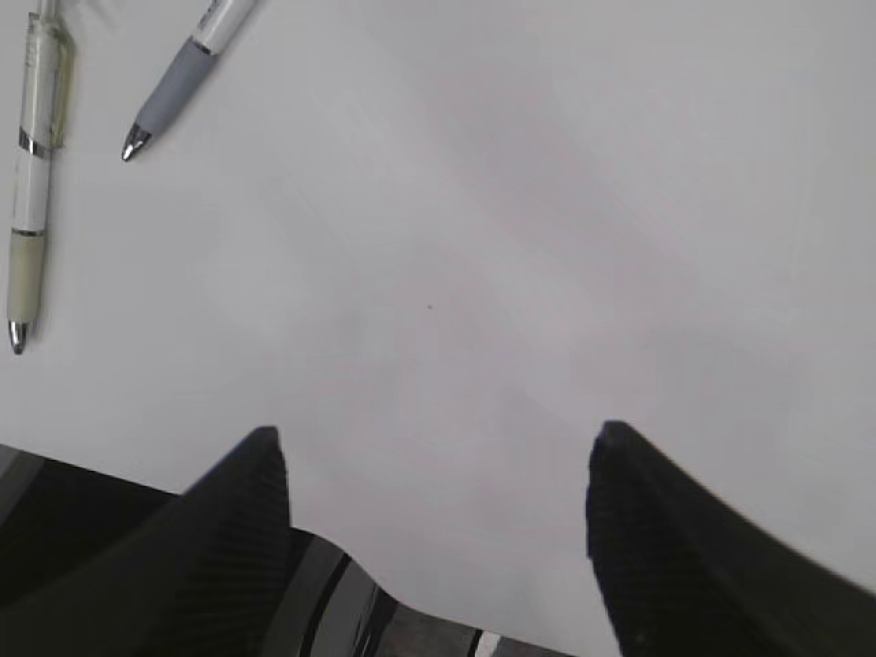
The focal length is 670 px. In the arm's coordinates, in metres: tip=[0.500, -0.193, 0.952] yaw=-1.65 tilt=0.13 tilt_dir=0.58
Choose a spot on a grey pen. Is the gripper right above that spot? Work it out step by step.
Grey pen: pixel (189, 71)
Spot straight below the gripper: (459, 241)
Offset right in the image ≈ -0.102 m
Offset up in the image ≈ 0.064 m
Image right, in the arm's axes = (cos(yaw), sin(yaw)) = (cos(-1.65), sin(-1.65)) = (-0.079, -0.997)
Image up, in the arm's axes = (-sin(yaw), cos(yaw)) = (0.997, -0.079)
Move = offset right * image right + offset up * image up = -0.102 * (-0.079, -0.997) + 0.064 * (0.997, -0.079) = (0.072, 0.097) m
Goal = tip + move = (0.500, -0.193) + (0.072, 0.097) = (0.572, -0.096) m
Length of the move = sqrt(0.072^2 + 0.097^2) = 0.121 m
Lined up (within 0.02 m)? 0.121 >= 0.02, so no
